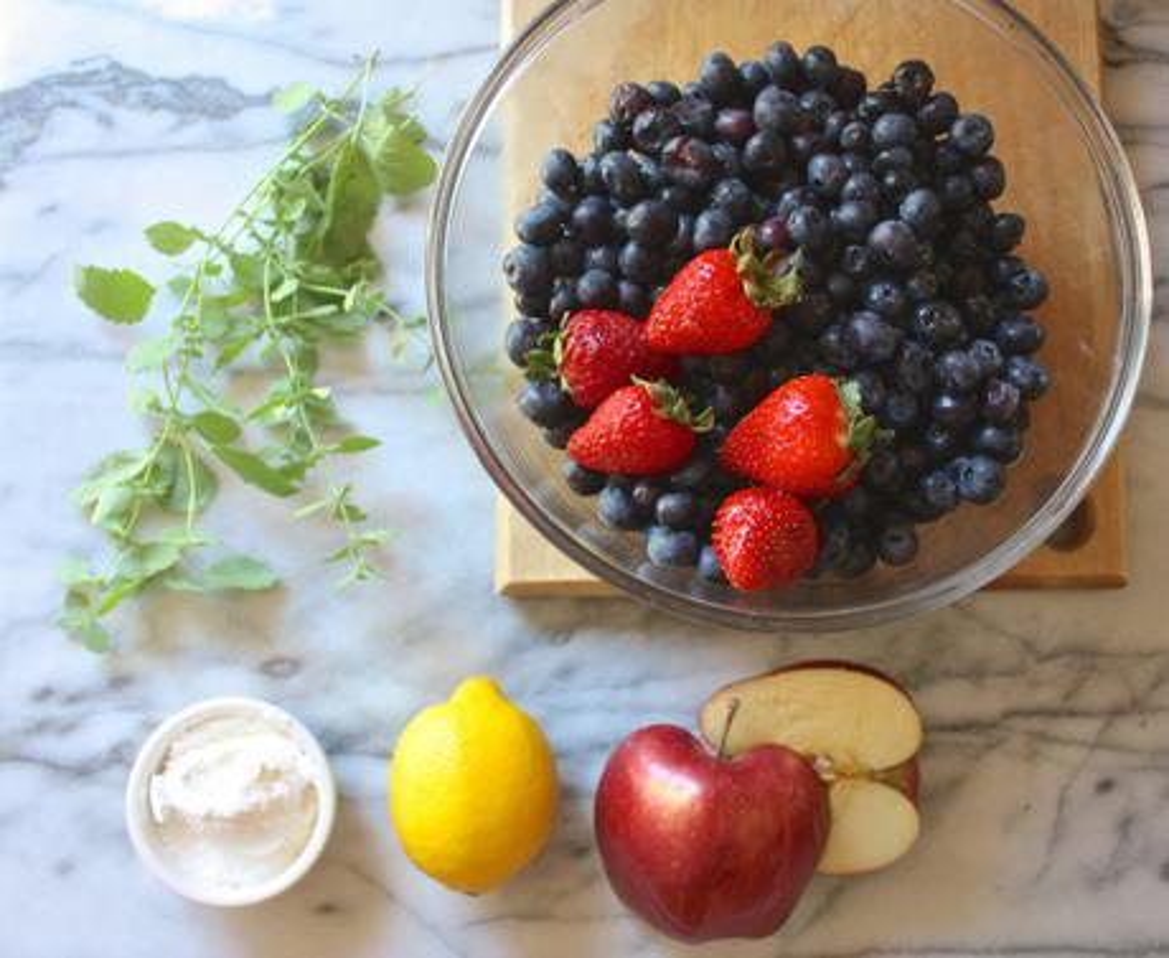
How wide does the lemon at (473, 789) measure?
5.6 cm

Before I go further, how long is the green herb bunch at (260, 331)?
22.9 cm

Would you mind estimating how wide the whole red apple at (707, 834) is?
7.6 cm

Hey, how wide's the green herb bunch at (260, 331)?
12.2 cm

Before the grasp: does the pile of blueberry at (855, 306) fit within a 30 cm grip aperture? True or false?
true

